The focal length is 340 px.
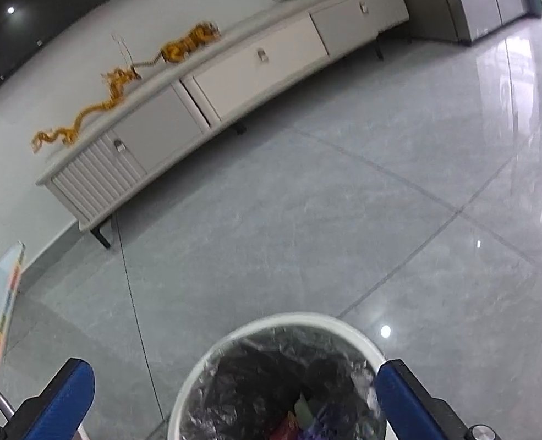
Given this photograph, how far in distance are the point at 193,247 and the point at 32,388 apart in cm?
77.9

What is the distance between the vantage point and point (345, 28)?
4.289 feet

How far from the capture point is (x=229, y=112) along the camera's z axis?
127.7cm

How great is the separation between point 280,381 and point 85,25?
1455 millimetres

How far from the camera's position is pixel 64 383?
78 millimetres

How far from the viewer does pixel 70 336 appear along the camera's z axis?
960 mm

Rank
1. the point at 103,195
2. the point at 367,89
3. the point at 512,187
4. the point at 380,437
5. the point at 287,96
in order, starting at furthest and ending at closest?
1. the point at 287,96
2. the point at 367,89
3. the point at 103,195
4. the point at 512,187
5. the point at 380,437

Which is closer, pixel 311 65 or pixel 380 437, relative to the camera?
pixel 380 437

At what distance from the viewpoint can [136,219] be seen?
1.307m

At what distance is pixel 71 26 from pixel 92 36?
109 mm

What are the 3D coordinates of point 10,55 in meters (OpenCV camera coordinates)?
(-0.987, -0.707, 0.927)

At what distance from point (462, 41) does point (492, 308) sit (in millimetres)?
1408

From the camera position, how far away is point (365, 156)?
38.53 inches

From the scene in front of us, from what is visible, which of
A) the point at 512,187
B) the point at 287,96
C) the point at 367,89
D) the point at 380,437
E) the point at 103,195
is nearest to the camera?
the point at 380,437

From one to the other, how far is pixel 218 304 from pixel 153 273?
1.034 ft

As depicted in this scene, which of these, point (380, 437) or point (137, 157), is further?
point (137, 157)

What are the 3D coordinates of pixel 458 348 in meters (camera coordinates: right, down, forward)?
(0.333, 0.208, 0.492)

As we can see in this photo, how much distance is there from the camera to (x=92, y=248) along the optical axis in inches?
52.13

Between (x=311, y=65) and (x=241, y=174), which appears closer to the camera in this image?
(x=241, y=174)

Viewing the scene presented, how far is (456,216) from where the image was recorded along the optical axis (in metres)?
0.693

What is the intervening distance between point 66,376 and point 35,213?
63.56 inches

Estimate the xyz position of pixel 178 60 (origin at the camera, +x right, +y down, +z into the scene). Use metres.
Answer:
(-0.345, -0.643, 1.205)

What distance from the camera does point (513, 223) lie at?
61.3 centimetres
